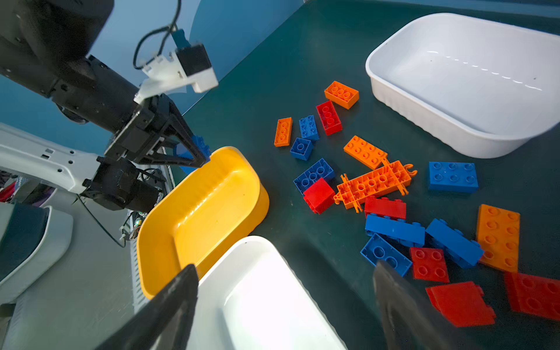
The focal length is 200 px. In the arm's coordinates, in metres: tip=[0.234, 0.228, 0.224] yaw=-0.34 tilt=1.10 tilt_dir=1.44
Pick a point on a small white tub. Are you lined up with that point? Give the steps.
Small white tub: pixel (467, 74)
Spot straight below the gripper: (338, 290)
Offset right in the picture ~ 0.261 m
Offset up in the picture ~ 0.282 m
Picture right, in the arm's axes = (cos(yaw), sin(yaw)) = (cos(-0.34), sin(-0.34)) = (0.943, -0.333)
Picture up, in the arm's axes = (-sin(yaw), cos(yaw)) = (0.333, 0.943)
Move = offset right * picture right + offset up * picture up = 0.261 * (0.943, -0.333) + 0.282 * (0.333, 0.943) = (0.340, 0.179) m
Target = tip + move = (0.234, 0.228) + (0.340, 0.179) = (0.574, 0.407) m
Length of the move = sqrt(0.340**2 + 0.179**2) = 0.384 m
Lined up (within 0.02 m)? 0.384 >= 0.02, so no
